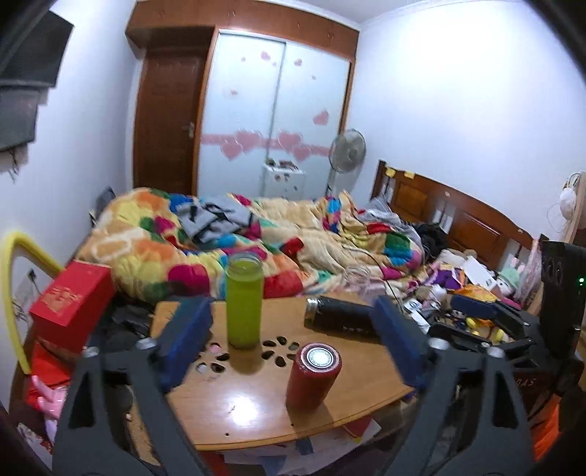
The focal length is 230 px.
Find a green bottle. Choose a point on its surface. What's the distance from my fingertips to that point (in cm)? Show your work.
Where the fingertips would meet: at (292, 295), depth ≈ 13.1 cm
Green bottle: at (245, 278), depth ≈ 32.4 cm
Ahead = object depth - fingertip depth = 32.4 - 13.1 = 19.3 cm
Right of the fingertips ≈ -7.1 cm
Down from the fingertips ≈ 2.6 cm
Distance = √(ahead² + right² + down²) = √(19.3² + (-7.1)² + 2.6²) = 20.7 cm
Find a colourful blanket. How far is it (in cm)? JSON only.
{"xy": [306, 243], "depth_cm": 87.2}
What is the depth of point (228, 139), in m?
2.039
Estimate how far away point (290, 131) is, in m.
2.184
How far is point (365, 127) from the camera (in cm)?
198.8
